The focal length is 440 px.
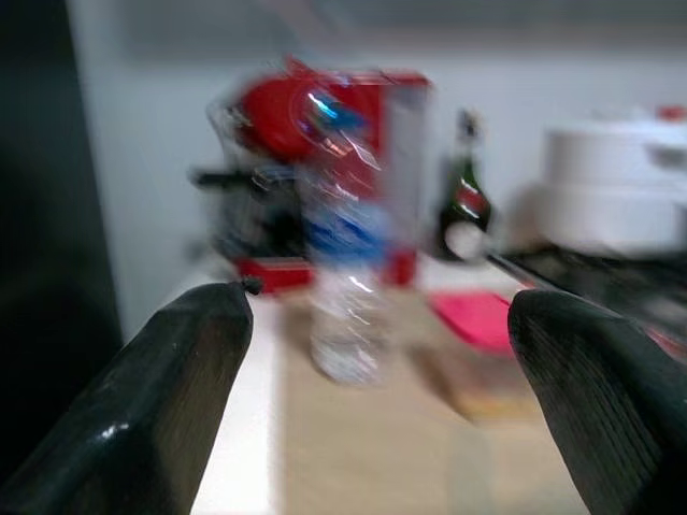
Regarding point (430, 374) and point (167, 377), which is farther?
point (430, 374)

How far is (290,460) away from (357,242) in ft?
0.504

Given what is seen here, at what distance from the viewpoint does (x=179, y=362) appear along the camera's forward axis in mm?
64

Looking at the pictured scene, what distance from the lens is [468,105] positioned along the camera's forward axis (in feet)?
2.573

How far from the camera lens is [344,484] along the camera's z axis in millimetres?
254

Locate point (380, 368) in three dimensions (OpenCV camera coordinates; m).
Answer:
(0.031, 0.094, 0.371)

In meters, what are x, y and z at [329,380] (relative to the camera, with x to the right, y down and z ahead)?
(-0.011, 0.100, 0.357)

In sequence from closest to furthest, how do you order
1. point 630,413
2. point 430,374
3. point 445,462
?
1. point 630,413
2. point 445,462
3. point 430,374

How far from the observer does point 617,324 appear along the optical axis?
0.233ft

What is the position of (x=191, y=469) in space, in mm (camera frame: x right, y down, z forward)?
(-24, 34, 69)

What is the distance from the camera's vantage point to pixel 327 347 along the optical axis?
1.165ft

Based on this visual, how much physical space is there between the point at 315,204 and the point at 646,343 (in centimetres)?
27.1

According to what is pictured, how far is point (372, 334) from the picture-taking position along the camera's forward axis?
36.3 cm

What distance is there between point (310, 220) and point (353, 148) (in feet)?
0.204

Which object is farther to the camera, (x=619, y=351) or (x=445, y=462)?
(x=445, y=462)

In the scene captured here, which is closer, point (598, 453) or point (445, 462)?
point (598, 453)

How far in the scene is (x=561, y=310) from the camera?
0.081 meters

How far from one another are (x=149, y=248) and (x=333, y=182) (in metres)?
0.582

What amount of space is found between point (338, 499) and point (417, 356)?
17.1 cm

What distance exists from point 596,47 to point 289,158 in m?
0.671

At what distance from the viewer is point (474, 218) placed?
68.0 centimetres

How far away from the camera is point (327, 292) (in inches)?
13.37

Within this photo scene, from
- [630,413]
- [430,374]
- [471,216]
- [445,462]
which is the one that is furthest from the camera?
[471,216]
